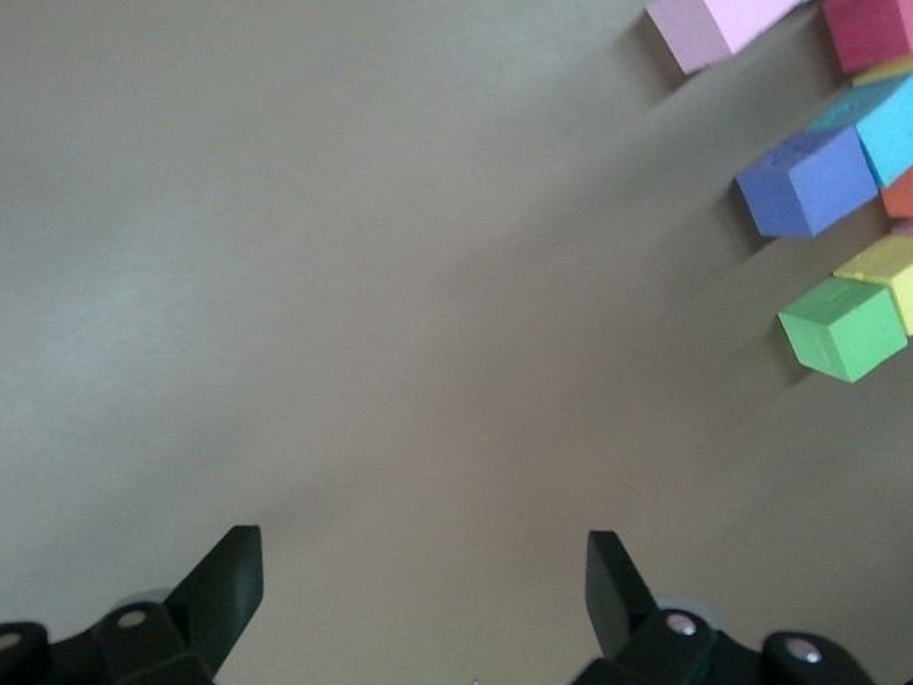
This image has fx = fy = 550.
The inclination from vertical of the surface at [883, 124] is 89°.
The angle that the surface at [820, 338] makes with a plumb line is 0°.
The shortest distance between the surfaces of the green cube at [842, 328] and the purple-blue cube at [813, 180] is 0.07 metres.
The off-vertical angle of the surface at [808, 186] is 88°.
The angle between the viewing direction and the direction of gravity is 17°.
